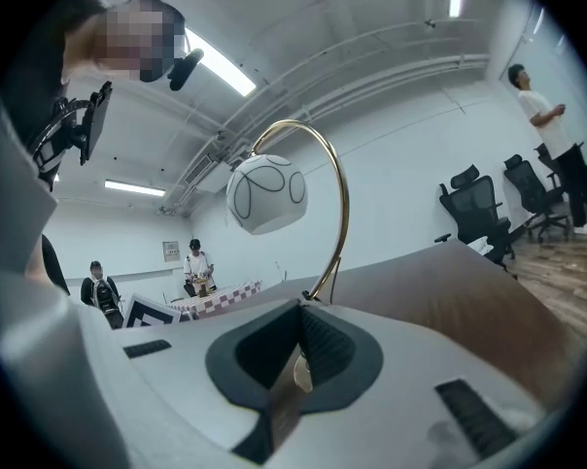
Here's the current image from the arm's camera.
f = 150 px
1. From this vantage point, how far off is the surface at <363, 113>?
Approximately 1.64 m.
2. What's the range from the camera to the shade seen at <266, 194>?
Close to 0.17 m.
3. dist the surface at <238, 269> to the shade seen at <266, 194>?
About 2.93 m, straight-line.
